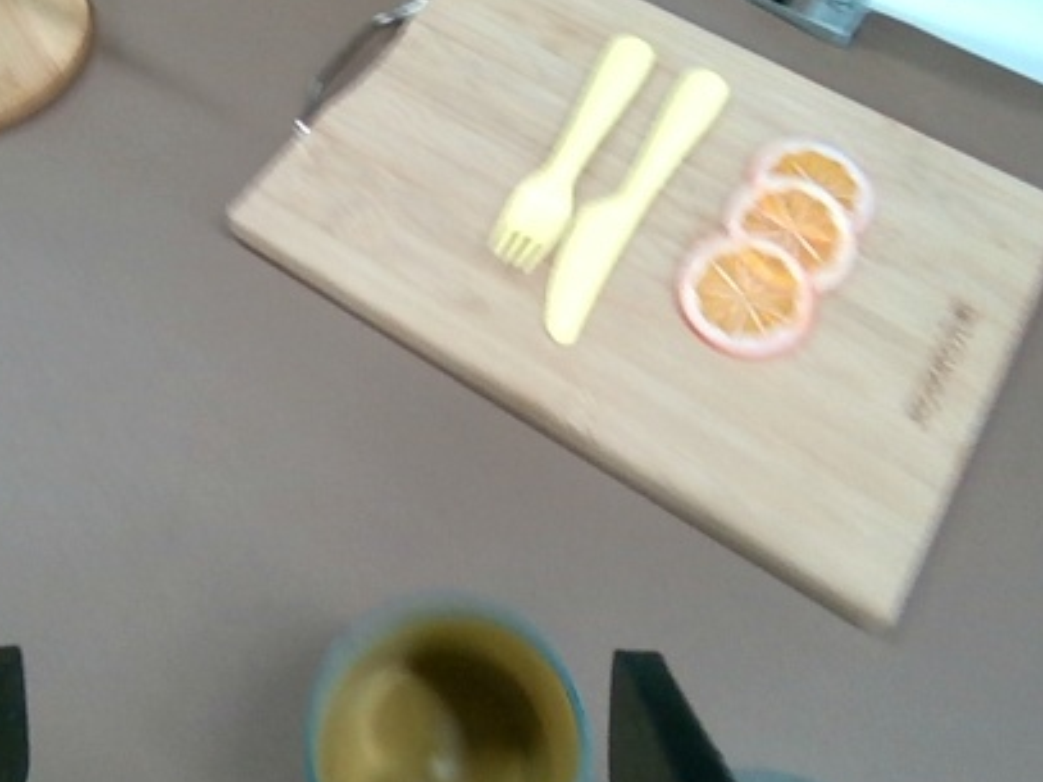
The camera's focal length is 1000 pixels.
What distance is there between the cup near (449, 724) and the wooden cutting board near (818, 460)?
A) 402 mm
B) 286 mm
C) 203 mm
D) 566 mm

C)

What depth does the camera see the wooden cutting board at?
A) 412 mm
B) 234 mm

A)

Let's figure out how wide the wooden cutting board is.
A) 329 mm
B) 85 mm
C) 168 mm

A)

